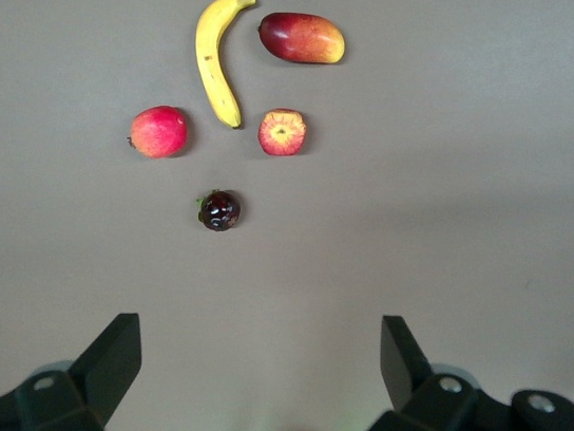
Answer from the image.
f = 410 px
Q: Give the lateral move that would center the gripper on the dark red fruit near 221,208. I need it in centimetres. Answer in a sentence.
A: The left-right offset of the dark red fruit near 221,208 with respect to the end effector is 8.6 cm to the left.
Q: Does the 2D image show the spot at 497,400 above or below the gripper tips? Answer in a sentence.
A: The spot at 497,400 appears below the gripper tips in the 2D image.
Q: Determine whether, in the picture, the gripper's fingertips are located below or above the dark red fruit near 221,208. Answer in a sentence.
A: The gripper's fingertips appear below the dark red fruit near 221,208 in the picture.
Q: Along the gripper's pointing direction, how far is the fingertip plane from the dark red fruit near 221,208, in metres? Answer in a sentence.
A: Along the tool axis, the dark red fruit near 221,208 sits beyond the tool tip by 0.439 m.
